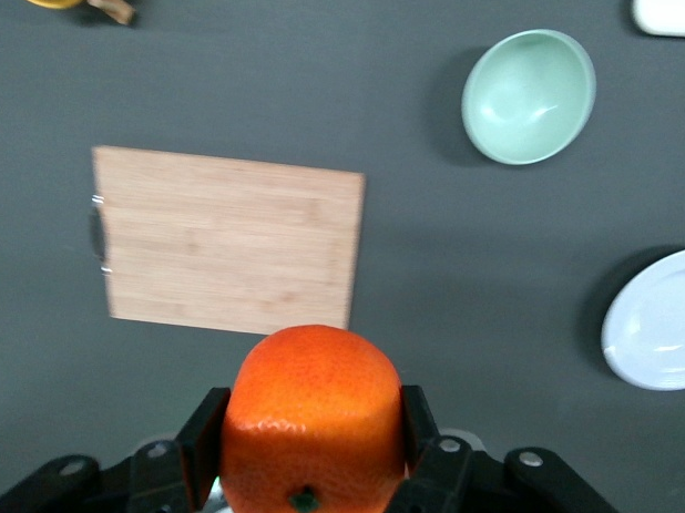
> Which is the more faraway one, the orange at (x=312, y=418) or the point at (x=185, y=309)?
point at (x=185, y=309)
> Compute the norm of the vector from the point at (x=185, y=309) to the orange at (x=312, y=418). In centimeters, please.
52.2
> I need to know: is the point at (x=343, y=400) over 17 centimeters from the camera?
no
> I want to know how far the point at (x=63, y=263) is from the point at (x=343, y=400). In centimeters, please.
60.4
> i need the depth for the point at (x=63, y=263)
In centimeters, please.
59.3
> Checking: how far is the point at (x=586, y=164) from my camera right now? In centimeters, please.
53.1
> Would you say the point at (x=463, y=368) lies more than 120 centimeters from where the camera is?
no
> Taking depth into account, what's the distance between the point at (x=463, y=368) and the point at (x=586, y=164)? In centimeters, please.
32.5
